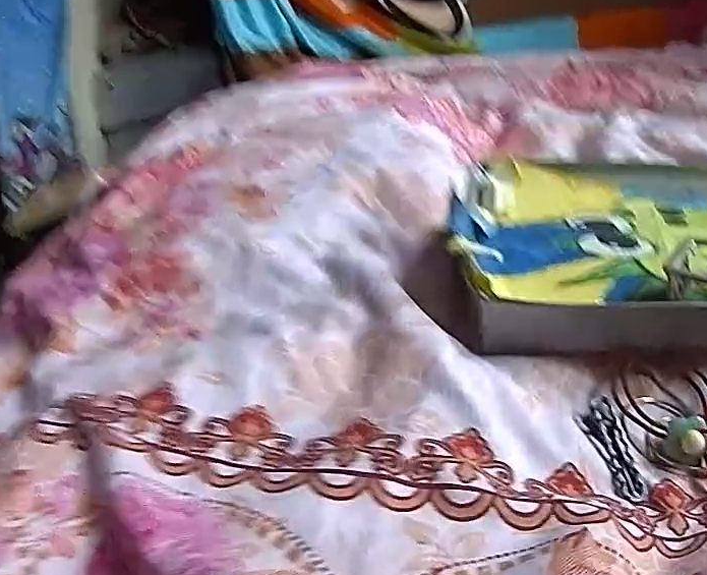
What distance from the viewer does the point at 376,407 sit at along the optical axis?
28.0 cm

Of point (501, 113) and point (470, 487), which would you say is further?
point (501, 113)

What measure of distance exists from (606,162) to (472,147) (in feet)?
1.090

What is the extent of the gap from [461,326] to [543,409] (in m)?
0.071

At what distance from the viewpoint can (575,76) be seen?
1.272 metres

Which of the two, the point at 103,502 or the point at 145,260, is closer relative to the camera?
the point at 103,502

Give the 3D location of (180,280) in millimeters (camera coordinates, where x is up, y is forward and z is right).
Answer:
(9, 423, -120)

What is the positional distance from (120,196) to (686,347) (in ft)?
1.570

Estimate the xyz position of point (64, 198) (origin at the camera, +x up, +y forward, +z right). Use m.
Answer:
(0.190, 1.101, -0.553)

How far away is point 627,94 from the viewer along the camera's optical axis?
114.4 cm

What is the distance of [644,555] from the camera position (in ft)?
0.690

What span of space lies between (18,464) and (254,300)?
0.605 feet

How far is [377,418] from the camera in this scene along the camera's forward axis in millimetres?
273

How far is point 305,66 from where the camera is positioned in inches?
48.30

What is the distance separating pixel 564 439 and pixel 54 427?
24.4 cm

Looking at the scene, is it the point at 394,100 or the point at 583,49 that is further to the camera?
the point at 583,49

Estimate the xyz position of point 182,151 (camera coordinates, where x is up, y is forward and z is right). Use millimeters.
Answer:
(147, 633, -182)

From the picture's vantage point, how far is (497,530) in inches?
8.60

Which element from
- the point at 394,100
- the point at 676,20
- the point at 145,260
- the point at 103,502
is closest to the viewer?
the point at 103,502

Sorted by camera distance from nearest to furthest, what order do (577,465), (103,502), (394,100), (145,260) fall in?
(103,502)
(577,465)
(145,260)
(394,100)

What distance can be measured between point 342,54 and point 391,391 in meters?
1.297

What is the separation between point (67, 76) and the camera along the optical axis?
4.327 feet

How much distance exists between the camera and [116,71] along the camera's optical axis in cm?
140.9
